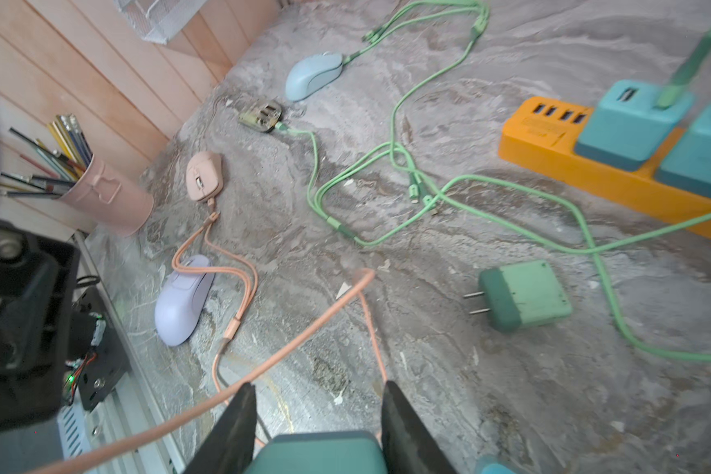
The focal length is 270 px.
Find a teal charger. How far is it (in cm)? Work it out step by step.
Position in the image: (317, 459)
Opposite edges: (252, 460), (384, 460)
Size in pixels = 384 − 252 = 132 px
Physical size ≈ 3.6 cm
Depth = focal length × physical size / size in pixels = 270 × 3.6 / 132 = 7.4 cm
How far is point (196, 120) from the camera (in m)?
0.612
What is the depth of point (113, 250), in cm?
51.6
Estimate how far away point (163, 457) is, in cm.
29.0
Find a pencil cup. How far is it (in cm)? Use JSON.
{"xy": [108, 200], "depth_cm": 45.6}
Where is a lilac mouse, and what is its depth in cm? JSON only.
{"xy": [184, 297], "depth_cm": 33.4}
